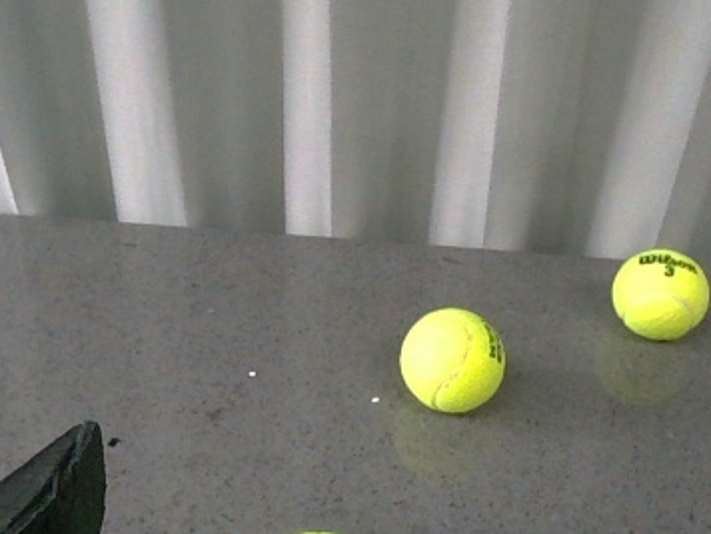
<question>From this vantage point, how far off is the surface at [106, 265] in m? No need to be exact.</question>
<answer>Roughly 0.67 m</answer>
<question>What's the extra depth of the surface at [94, 225] beyond the surface at [562, 463] in m? No need to be exact.</question>
<answer>Roughly 0.25 m</answer>
<question>Please determine whether the surface at [536, 299] is closer to the camera than the surface at [684, 403].</question>
<answer>No</answer>
